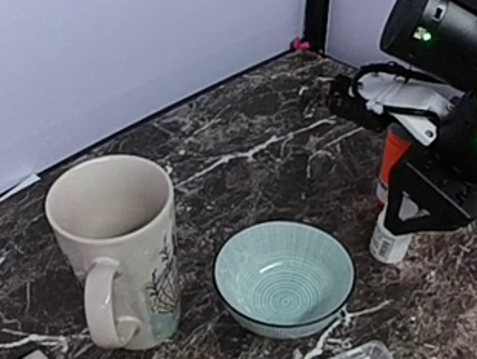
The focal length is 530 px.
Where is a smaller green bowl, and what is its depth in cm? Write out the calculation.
Location: (283, 275)
Edges: (214, 280), (354, 280)
Size in the image = 354 - 214 = 140 px
Actual size: about 11.0 cm
Depth = focal length * actual size / size in the image = 530 * 11.0 / 140 = 41.6 cm
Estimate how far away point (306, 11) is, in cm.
89.9
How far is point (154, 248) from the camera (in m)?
0.339
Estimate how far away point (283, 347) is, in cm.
41.5
